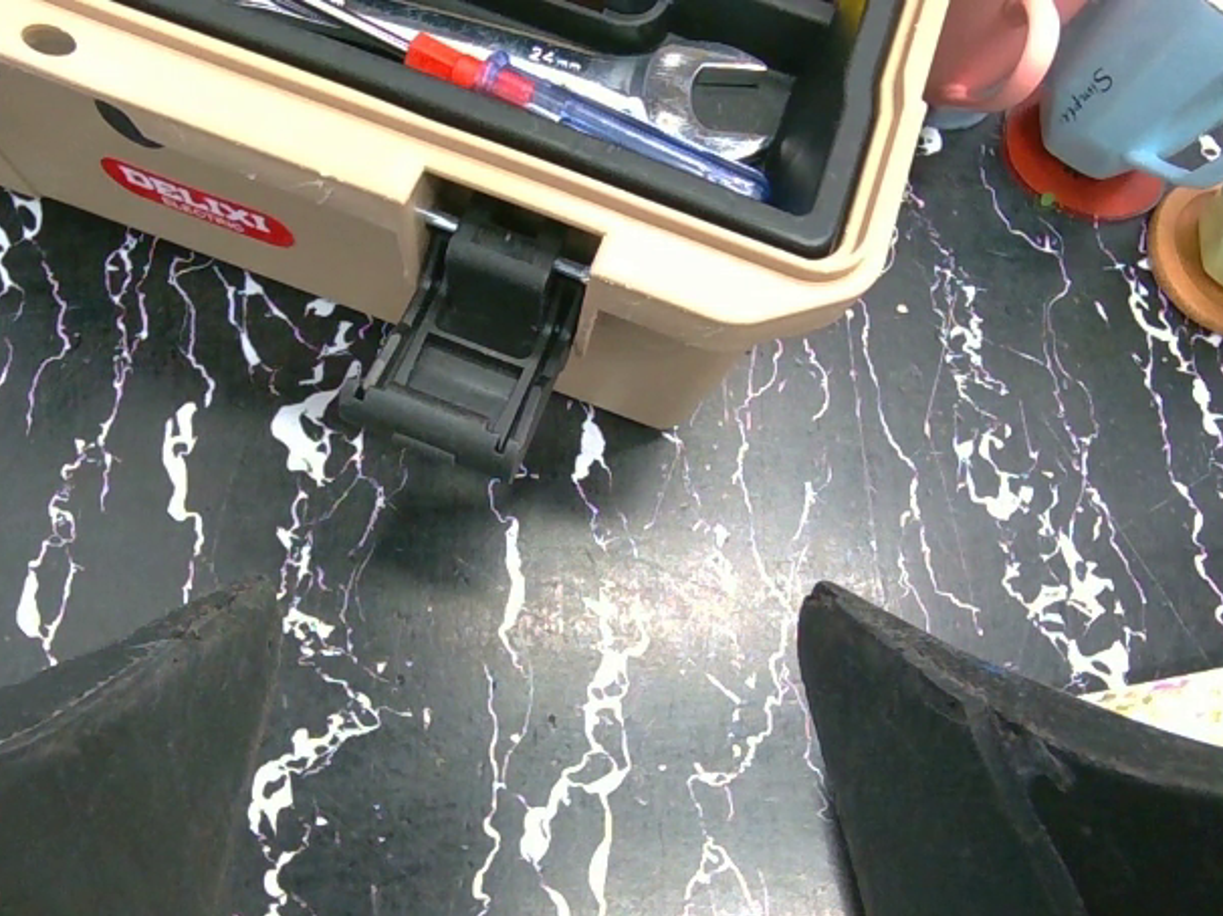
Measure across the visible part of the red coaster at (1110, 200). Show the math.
Real size ≈ 8.1 cm
Opposite edges: (1005, 128), (1142, 215)
Size in pixels = √((1142 - 1005)² + (215 - 128)²) = 162 px
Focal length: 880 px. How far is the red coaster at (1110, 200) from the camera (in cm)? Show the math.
Depth = focal length · real size / size in pixels = 880 · 8.1 / 162 = 44.0 cm
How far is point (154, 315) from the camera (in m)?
0.389
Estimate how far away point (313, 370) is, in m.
0.388
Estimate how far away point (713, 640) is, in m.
0.372
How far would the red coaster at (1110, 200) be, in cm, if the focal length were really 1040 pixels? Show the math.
Depth = focal length · real size / size in pixels = 1040 · 8.1 / 162 = 52.0 cm
